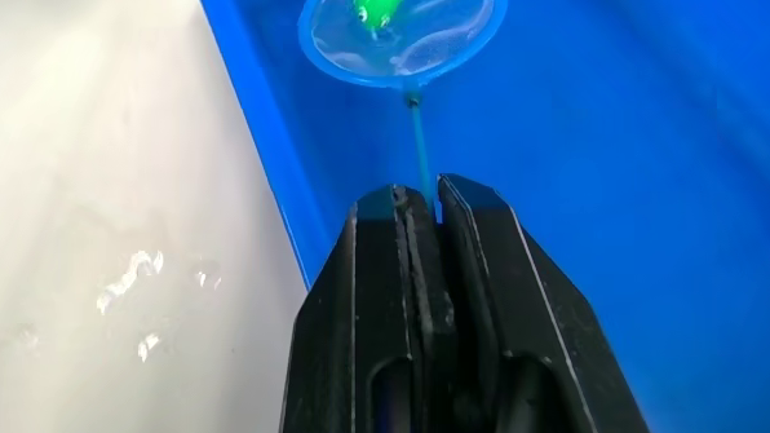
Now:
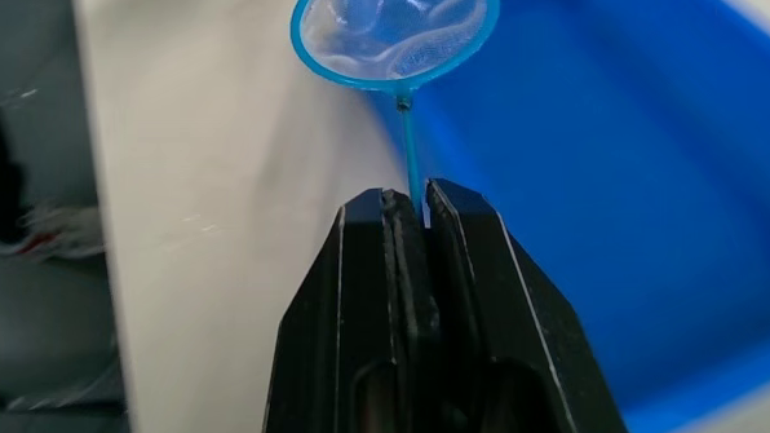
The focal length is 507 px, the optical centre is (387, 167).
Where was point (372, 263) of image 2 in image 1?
on the gripper
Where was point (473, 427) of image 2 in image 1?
on the gripper
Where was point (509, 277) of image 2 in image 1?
on the gripper
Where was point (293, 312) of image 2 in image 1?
on the gripper
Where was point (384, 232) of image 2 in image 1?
on the gripper
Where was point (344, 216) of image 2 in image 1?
on the gripper
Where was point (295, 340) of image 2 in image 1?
on the gripper
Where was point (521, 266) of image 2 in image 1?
on the gripper
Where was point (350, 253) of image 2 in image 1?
on the gripper
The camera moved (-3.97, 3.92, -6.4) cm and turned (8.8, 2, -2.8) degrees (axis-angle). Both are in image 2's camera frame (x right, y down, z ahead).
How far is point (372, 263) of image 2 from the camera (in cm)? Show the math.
Same point in image 1: it moves with the camera, so can't triangulate
Estimated depth ≈ 6.6 cm
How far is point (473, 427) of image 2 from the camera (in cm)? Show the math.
Same point in image 1: it moves with the camera, so can't triangulate
Estimated depth ≈ 6.1 cm
